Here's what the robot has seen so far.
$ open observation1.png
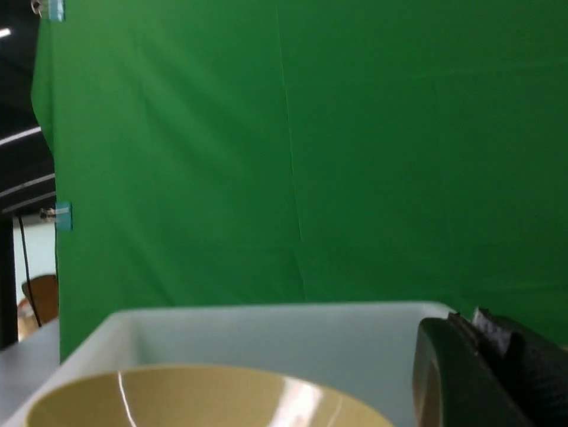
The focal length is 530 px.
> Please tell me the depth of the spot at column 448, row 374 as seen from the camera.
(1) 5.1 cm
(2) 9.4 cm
2
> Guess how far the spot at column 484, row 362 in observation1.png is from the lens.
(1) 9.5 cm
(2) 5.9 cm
1
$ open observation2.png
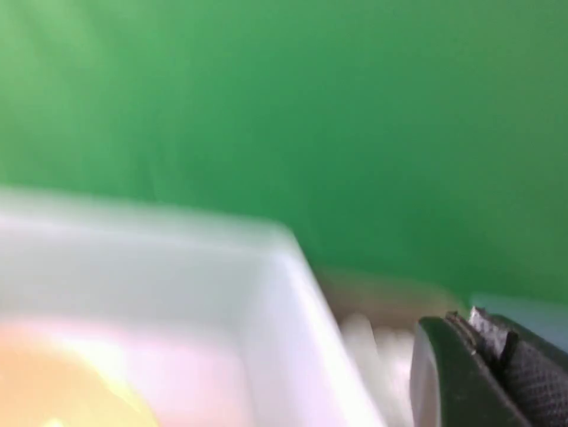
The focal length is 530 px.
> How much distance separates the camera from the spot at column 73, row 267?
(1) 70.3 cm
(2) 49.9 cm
2
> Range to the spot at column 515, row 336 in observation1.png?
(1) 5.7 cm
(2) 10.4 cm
2
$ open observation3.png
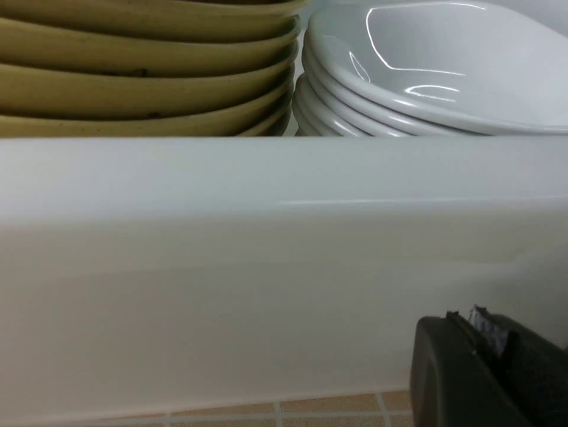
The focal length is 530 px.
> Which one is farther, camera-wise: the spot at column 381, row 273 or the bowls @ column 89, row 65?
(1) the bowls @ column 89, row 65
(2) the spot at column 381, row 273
1
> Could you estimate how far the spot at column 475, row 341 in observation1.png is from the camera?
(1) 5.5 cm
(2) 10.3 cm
2
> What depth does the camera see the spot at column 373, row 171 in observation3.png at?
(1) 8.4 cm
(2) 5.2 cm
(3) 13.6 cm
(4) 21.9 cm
3
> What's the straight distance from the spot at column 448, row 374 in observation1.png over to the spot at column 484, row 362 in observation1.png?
0.7 cm
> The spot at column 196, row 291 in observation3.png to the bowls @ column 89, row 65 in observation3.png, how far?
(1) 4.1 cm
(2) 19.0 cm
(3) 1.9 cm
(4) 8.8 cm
4
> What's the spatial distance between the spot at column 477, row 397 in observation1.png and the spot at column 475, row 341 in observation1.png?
1.8 cm
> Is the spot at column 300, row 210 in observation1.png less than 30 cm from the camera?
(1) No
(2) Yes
1
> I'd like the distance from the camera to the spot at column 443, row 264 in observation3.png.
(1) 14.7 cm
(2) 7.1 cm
1
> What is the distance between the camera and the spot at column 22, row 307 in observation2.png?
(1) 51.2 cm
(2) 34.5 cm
1
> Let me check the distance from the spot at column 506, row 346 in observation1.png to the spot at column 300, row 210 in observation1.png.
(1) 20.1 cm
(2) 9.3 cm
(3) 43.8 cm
3
